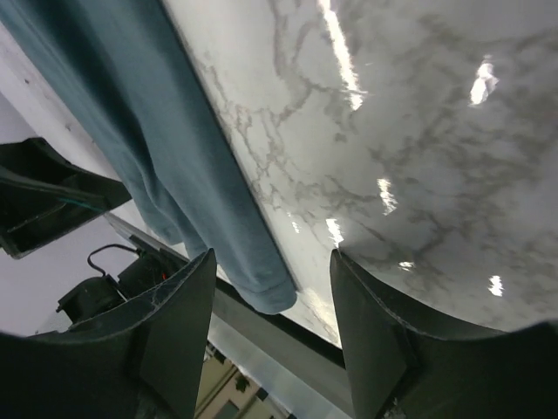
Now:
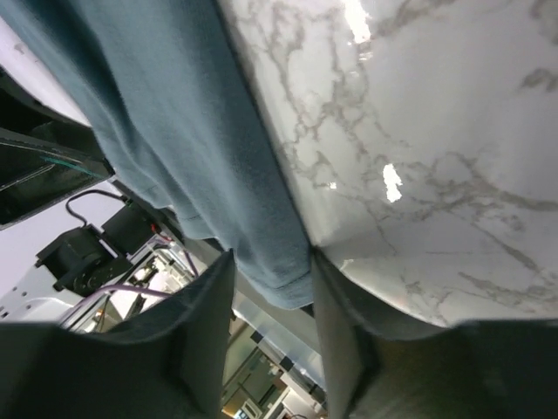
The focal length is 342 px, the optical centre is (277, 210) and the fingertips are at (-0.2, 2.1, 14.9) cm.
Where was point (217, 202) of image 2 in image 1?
[214, 228]
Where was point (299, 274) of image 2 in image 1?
[276, 282]
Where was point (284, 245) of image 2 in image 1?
[261, 255]
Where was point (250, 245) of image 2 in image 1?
[237, 258]
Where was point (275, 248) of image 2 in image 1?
[254, 257]
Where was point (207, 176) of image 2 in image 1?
[207, 209]
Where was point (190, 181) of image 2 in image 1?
[195, 213]
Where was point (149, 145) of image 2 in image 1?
[167, 190]
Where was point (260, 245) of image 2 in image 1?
[243, 255]
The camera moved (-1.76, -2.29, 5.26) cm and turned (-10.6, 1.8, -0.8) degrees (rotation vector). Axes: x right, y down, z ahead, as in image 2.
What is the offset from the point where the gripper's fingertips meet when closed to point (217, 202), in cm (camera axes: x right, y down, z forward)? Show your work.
Same point in image 1: (214, 228)
Lens distortion: small
With the camera's turn undone = (214, 228) rotated by (10.6, -1.8, 0.8) degrees = (202, 163)
Parallax in y = 163 - 202 = -39 px
Pixels from centre = 163 - 210 = -47 px
Depth = (focal length · move down - pixels from centre · move ahead) / parallax = (342 · (-2.29) - (-47) · 5.26) / (-39) = (-783.18 - (-247.22)) / (-39) = -535.96 / (-39) = 13.7 cm
Right of the camera = (x - centre x) · depth / focal length = (217 - 277) · 13.7 / 342 = -2.4 cm
Down from the camera = (y - centre y) · depth / focal length = (202 - 210) · 13.7 / 342 = -0.3 cm
From the fingertips = (right, down, depth) - fingertips = (-2.4, -0.3, 13.7) - (-0.2, 2.1, 14.9) = (-2.2, -2.4, -1.2) cm
Is that point where the fingertips would close? no
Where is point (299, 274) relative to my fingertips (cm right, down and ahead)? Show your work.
Same point in image 1: (276, 282)
Lens distortion: small
With the camera's turn undone = (276, 282) rotated by (10.6, -1.8, 0.8) degrees = (265, 218)
Parallax in y = 218 - 274 = -56 px
Pixels from centre = 218 - 210 = 8 px
Depth = (focal length · move down - pixels from centre · move ahead) / parallax = (342 · (-2.29) - 8 · 5.26) / (-56) = (-783.18 - 42.08) / (-56) = -825.26 / (-56) = 14.7 cm
Right of the camera = (x - centre x) · depth / focal length = (299 - 277) · 14.7 / 342 = 0.9 cm
Down from the camera = (y - centre y) · depth / focal length = (274 - 210) · 14.7 / 342 = 2.8 cm
From the fingertips = (right, down, depth) - fingertips = (0.9, 2.8, 14.7) - (-0.2, 2.1, 14.9) = (1.1, 0.7, -0.2) cm
Is that point where the fingertips would close? yes
